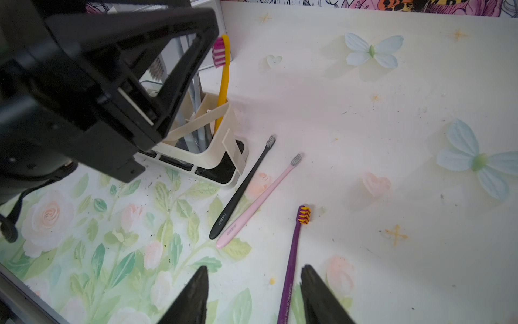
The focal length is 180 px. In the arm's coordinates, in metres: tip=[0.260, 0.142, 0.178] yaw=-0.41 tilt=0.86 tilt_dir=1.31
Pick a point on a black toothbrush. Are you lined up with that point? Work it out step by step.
Black toothbrush: at (241, 188)
Spot straight below the gripper: (276, 257)
Gap right in the picture: about -0.053 m
Gap up in the picture: about 0.094 m
Picture right, in the arm's axes = (cos(yaw), sin(yaw)) = (cos(-0.41), sin(-0.41)) = (0.917, -0.399)
Picture up, in the arm's axes = (-sin(yaw), cos(yaw)) = (0.399, 0.917)
Move = gap right * picture right + gap up * picture up = -0.053 * (0.917, -0.399) + 0.094 * (0.399, 0.917) = (-0.011, 0.107) m
New position = tip + move = (0.260, 0.142) + (-0.011, 0.107) = (0.249, 0.249) m
Length of the move = sqrt((-0.011)^2 + 0.107^2) = 0.108 m
Lined up (within 0.02 m)? 0.108 >= 0.02, so no
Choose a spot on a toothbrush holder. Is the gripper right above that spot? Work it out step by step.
Toothbrush holder: at (215, 140)
Spot straight below the gripper: (276, 257)
Gap right in the picture: about -0.057 m
Gap up in the picture: about 0.115 m
Picture right, in the arm's axes = (cos(yaw), sin(yaw)) = (cos(-0.41), sin(-0.41)) = (0.917, -0.399)
Picture up, in the arm's axes = (-sin(yaw), cos(yaw)) = (0.399, 0.917)
Move = gap right * picture right + gap up * picture up = -0.057 * (0.917, -0.399) + 0.115 * (0.399, 0.917) = (-0.006, 0.128) m
New position = tip + move = (0.260, 0.142) + (-0.006, 0.128) = (0.254, 0.270) m
Length of the move = sqrt((-0.006)^2 + 0.128^2) = 0.128 m
Lined up (within 0.02 m)? 0.128 >= 0.02, so no
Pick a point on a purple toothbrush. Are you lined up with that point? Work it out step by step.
Purple toothbrush: at (294, 247)
Spot straight below the gripper: (276, 257)
Gap right in the picture: about 0.025 m
Gap up in the picture: about 0.012 m
Picture right, in the arm's axes = (cos(yaw), sin(yaw)) = (cos(-0.41), sin(-0.41)) = (0.917, -0.399)
Picture up, in the arm's axes = (-sin(yaw), cos(yaw)) = (0.399, 0.917)
Move = gap right * picture right + gap up * picture up = 0.025 * (0.917, -0.399) + 0.012 * (0.399, 0.917) = (0.028, 0.001) m
New position = tip + move = (0.260, 0.142) + (0.028, 0.001) = (0.288, 0.143) m
Length of the move = sqrt(0.028^2 + 0.001^2) = 0.028 m
Lined up (within 0.02 m)? 0.028 >= 0.02, so no
